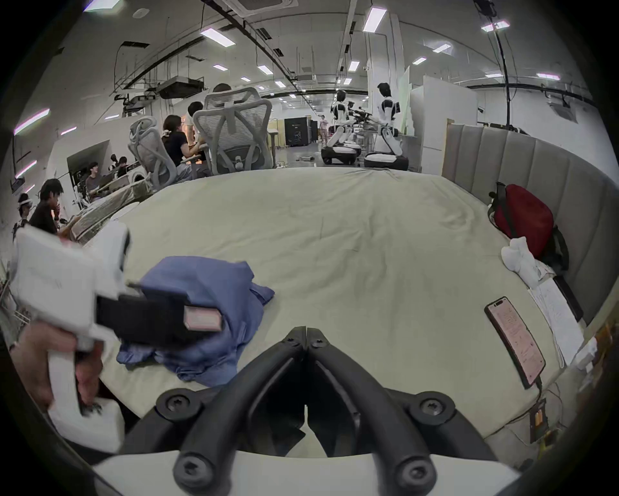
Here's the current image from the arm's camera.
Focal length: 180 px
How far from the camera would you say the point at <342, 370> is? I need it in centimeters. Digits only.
6.5
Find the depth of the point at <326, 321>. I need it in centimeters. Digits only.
22.2
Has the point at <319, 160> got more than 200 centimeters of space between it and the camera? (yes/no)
yes
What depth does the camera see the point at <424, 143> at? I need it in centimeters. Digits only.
220.5
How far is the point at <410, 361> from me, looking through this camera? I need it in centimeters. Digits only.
16.5
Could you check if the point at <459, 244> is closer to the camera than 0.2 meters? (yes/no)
no
